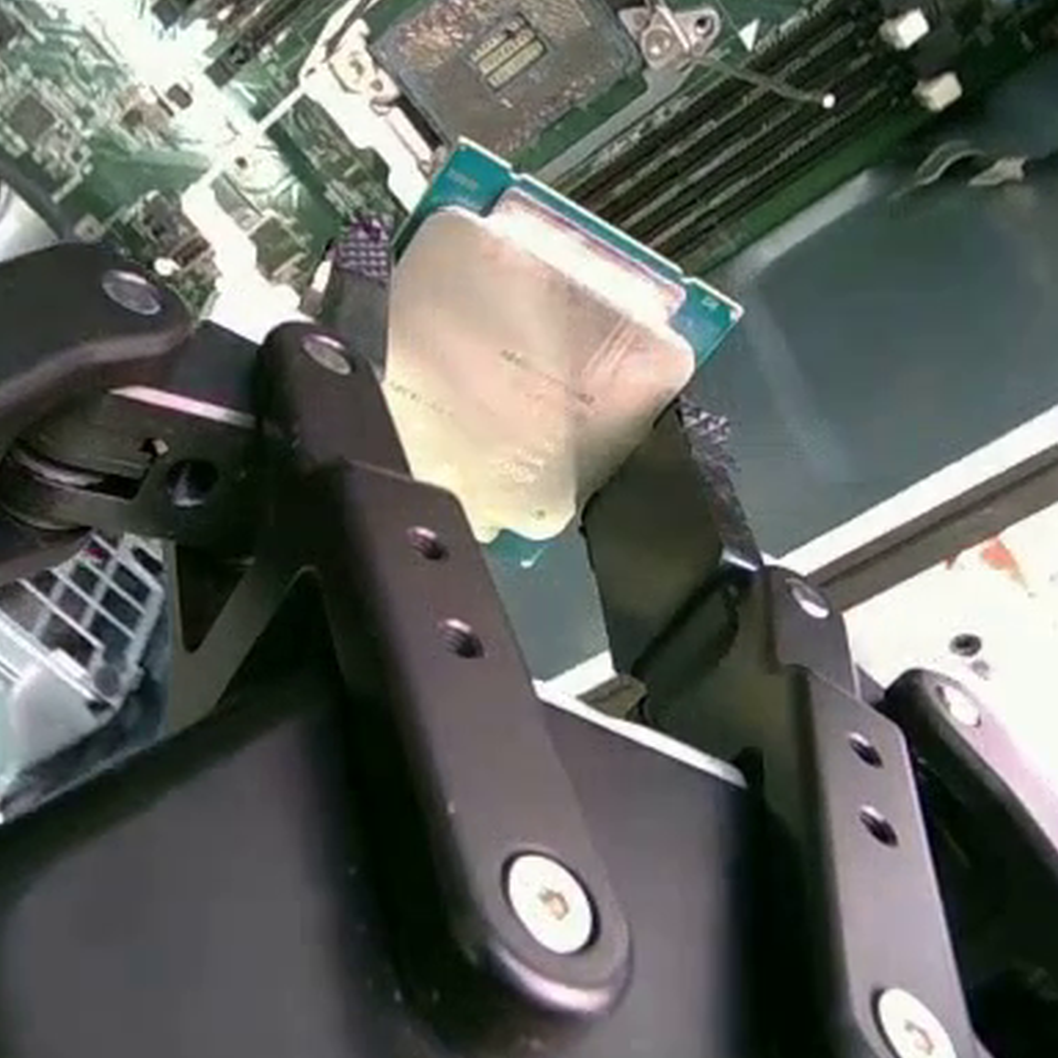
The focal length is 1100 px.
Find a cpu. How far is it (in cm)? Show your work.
Position in the image: (544, 351)
Endpoints: (390, 284), (640, 440)
Span in pixels = √((640 − 390)² + (440 − 284)²) = 295 px
True span ≈ 4.1 cm
Depth = focal length × true span / span in pixels = 1100 × 4.1 / 295 = 15.3 cm
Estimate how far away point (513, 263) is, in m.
0.138
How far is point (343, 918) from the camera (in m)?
0.063
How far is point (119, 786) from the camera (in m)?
0.065
